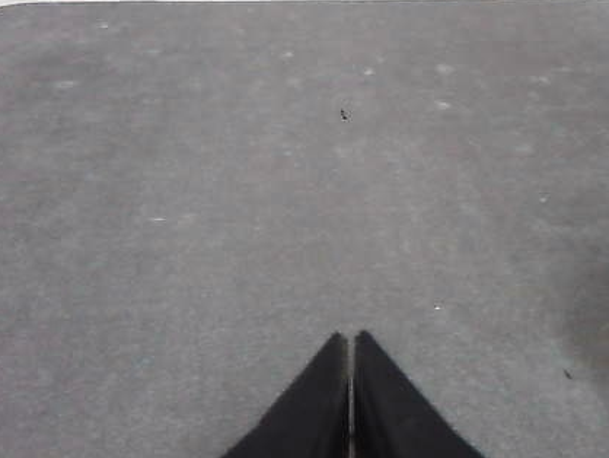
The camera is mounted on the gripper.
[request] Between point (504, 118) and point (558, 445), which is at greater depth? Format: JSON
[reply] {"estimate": "point (504, 118)"}
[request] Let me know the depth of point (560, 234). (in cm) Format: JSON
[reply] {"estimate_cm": 34.6}
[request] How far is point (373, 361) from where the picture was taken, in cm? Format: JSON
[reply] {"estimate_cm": 11.0}
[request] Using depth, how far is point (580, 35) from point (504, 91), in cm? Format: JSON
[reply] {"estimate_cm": 15.9}
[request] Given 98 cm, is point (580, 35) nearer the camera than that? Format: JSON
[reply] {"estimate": true}
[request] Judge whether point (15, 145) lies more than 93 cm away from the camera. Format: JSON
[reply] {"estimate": false}
